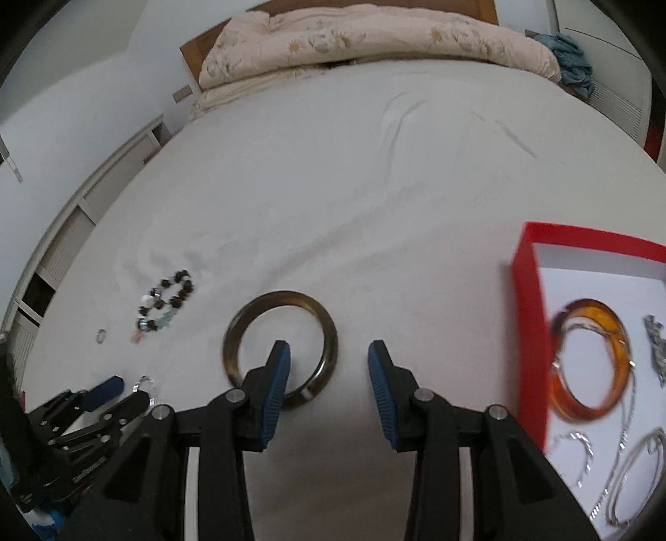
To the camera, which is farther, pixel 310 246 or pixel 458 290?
pixel 310 246

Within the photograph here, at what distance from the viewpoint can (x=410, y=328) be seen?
13.7cm

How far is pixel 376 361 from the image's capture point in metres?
0.106

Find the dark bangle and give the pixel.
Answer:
(329,341)

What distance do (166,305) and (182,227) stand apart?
0.123 m

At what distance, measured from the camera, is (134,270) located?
265 mm

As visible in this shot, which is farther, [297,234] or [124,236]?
[124,236]

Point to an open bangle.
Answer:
(591,367)

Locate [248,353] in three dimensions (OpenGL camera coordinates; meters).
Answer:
(-0.052, -0.047, -0.154)

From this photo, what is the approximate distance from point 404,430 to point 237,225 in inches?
9.14

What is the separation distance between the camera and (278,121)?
0.436 metres

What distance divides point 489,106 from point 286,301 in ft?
1.488

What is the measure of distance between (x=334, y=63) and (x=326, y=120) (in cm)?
75.5

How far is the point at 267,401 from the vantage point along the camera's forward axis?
79 millimetres

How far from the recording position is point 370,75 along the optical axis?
56.2 centimetres

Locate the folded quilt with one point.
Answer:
[375, 46]

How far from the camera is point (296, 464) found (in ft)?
0.353

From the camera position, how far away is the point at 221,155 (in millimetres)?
407

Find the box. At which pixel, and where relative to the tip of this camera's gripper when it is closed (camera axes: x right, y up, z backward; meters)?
(531, 333), offset (0.097, 0.011, 0.036)

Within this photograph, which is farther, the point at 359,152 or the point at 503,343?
the point at 359,152

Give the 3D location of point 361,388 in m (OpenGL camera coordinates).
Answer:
(0.017, -0.057, -0.125)
